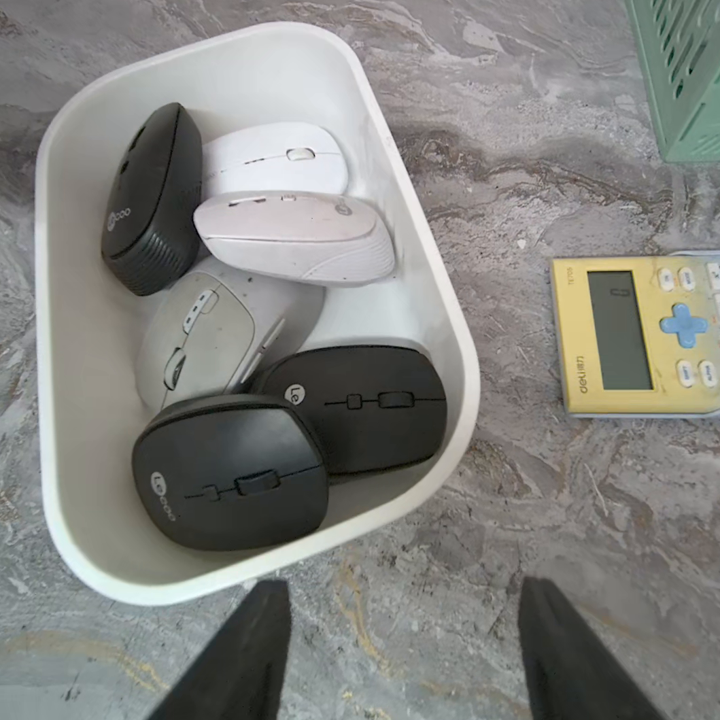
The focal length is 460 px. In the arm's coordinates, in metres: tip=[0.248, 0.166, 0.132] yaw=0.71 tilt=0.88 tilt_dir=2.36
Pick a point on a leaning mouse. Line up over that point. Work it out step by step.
Leaning mouse: at (149, 224)
Spot straight below the gripper: (433, 579)
Offset right in the image ≈ -0.131 m
Offset up in the image ≈ 0.143 m
Image right, in the arm's axes = (cos(yaw), sin(yaw)) = (cos(0.71), sin(0.71)) = (0.758, 0.652)
Image up, in the arm's axes = (-sin(yaw), cos(yaw)) = (-0.652, 0.758)
Move = offset right × image right + offset up × image up = -0.131 × (0.758, 0.652) + 0.143 × (-0.652, 0.758) = (-0.193, 0.023) m
New position = tip + move = (0.248, 0.166) + (-0.193, 0.023) = (0.055, 0.189) m
Distance to move = √((-0.193)² + 0.023²) = 0.194 m
Lined up to begin with (within 0.02 m)? 0.194 ≥ 0.02, so no
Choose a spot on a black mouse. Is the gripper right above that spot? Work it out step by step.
Black mouse: at (231, 472)
Spot straight below the gripper: (433, 579)
Offset right in the image ≈ -0.075 m
Offset up in the image ≈ 0.035 m
Image right, in the arm's axes = (cos(yaw), sin(yaw)) = (cos(0.71), sin(0.71)) = (0.758, 0.652)
Image up, in the arm's axes = (-sin(yaw), cos(yaw)) = (-0.652, 0.758)
Move = offset right × image right + offset up × image up = -0.075 × (0.758, 0.652) + 0.035 × (-0.652, 0.758) = (-0.080, -0.022) m
New position = tip + move = (0.248, 0.166) + (-0.080, -0.022) = (0.168, 0.144) m
Distance to move = √((-0.080)² + (-0.022)²) = 0.083 m
Lined up (within 0.02 m)? 0.083 ≥ 0.02, so no
